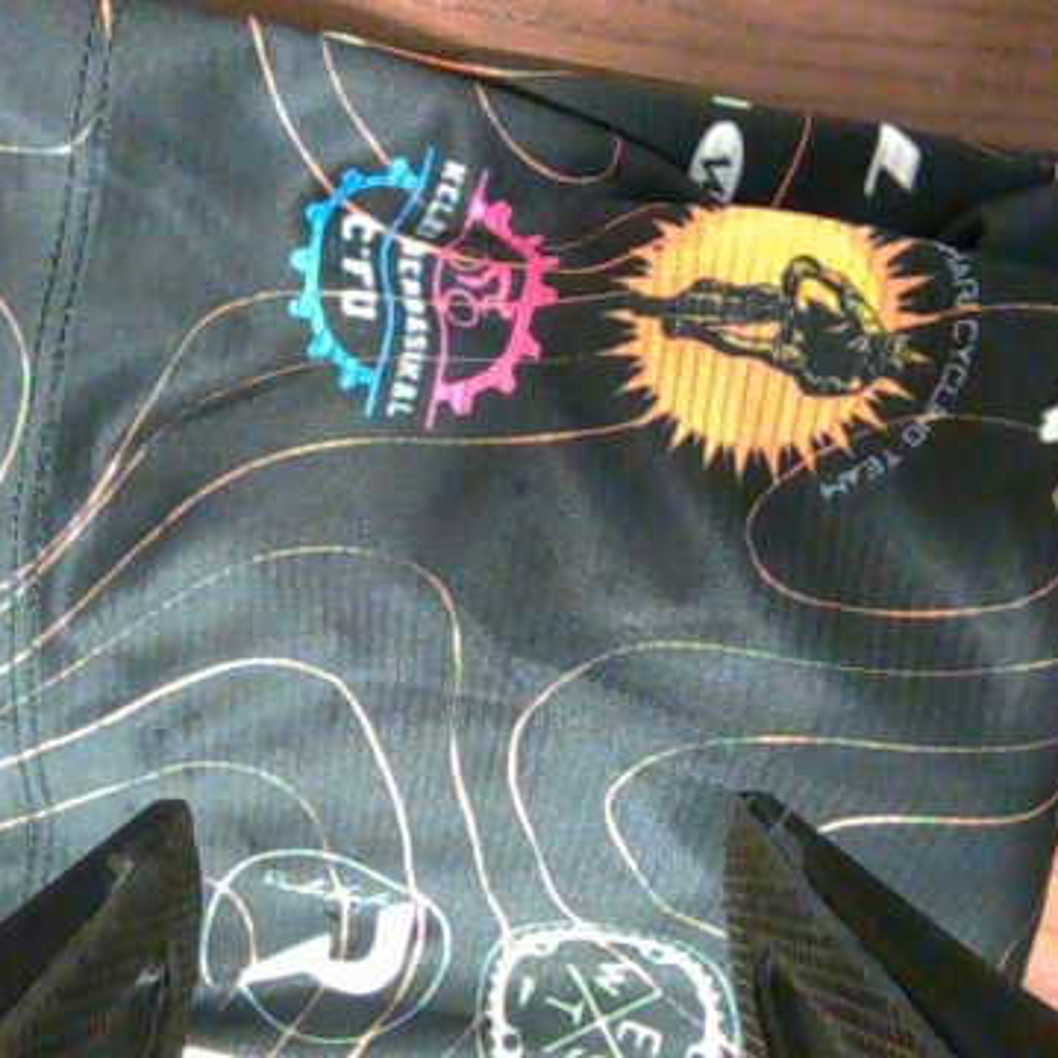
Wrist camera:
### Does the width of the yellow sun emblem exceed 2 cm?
yes

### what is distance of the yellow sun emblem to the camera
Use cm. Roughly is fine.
13 cm

